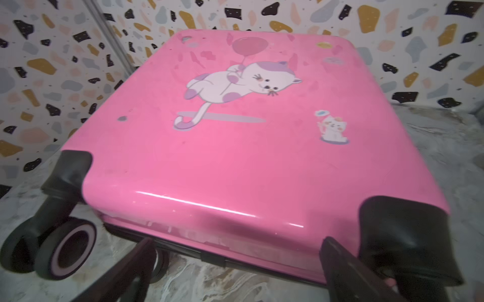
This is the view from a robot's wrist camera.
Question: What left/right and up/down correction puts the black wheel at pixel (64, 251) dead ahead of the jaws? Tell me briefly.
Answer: Roughly 175 mm left and 72 mm down.

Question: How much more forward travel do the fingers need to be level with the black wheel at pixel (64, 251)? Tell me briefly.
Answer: 45 mm along the approach axis.

